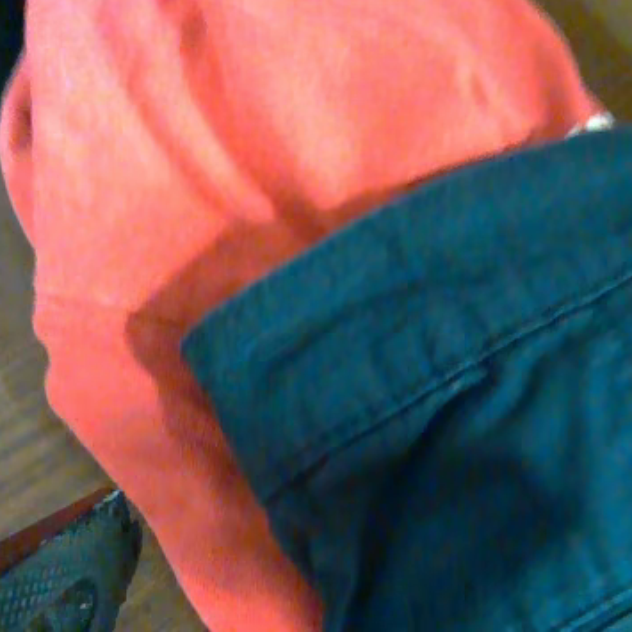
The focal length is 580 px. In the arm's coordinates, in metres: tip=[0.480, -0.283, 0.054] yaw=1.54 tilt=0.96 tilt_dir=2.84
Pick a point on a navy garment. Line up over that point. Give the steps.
Navy garment: at (604, 335)
Going straight down, the gripper lands at: (365, 534)
Gap right in the image ≈ 0.048 m
Gap up in the image ≈ 0.042 m
Image right, in the arm's axes = (cos(yaw), sin(yaw)) = (cos(1.54), sin(1.54)) = (0.031, 1.000)
Image up, in the arm's axes = (-sin(yaw), cos(yaw)) = (-1.000, 0.031)
Move = gap right * image right + gap up * image up = 0.048 * (0.031, 1.000) + 0.042 * (-1.000, 0.031) = (-0.041, 0.049) m
New position = tip + move = (0.480, -0.283) + (-0.041, 0.049) = (0.439, -0.234) m
Length of the move = sqrt((-0.041)^2 + 0.049^2) = 0.064 m
Lined up before moving (within 0.02 m)? 0.064 >= 0.02, so no
